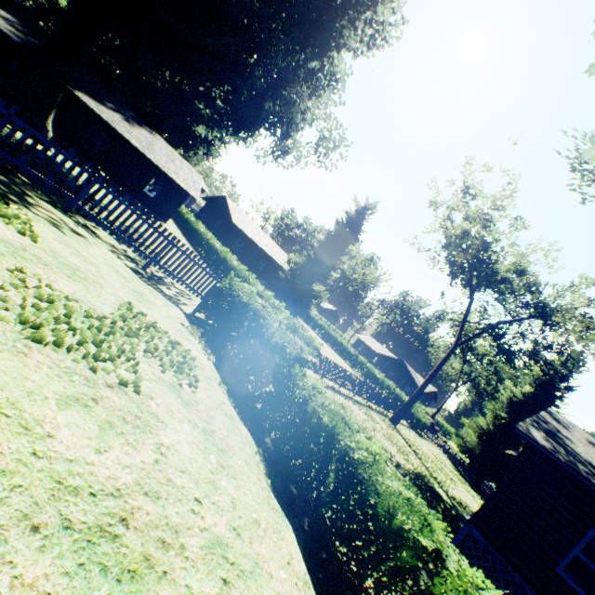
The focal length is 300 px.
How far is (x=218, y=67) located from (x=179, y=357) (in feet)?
79.5

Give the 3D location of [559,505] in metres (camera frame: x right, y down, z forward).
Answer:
(7.97, 6.32, 9.05)

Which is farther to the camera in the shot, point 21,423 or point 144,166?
point 144,166

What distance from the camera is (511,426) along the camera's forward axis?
29.8m

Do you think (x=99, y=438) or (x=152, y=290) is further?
(x=152, y=290)

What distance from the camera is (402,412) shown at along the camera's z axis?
2423cm

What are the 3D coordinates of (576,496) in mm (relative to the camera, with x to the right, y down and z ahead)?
(8393, 5991, 8938)

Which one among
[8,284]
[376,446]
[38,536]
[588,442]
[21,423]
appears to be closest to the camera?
[38,536]

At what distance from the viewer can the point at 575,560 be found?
1463 cm

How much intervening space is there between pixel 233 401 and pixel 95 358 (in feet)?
15.6

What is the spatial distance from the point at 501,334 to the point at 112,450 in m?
27.0

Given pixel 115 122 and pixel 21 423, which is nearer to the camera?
pixel 21 423

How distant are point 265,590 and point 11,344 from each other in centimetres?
254

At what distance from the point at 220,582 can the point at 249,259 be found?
133 ft

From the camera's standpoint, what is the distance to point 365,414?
19359 millimetres

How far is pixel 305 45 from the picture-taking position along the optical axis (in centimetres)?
1541

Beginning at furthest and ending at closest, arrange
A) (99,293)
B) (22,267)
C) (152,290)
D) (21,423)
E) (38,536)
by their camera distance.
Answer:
(152,290) → (99,293) → (22,267) → (21,423) → (38,536)

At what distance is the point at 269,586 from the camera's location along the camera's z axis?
2223mm

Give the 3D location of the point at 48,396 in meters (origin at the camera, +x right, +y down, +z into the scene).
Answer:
(-1.70, 0.68, 2.04)

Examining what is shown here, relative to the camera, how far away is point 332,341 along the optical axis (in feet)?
149

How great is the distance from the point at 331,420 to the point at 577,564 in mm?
18706

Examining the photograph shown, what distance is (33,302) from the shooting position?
8.79 ft

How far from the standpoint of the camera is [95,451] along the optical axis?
195cm
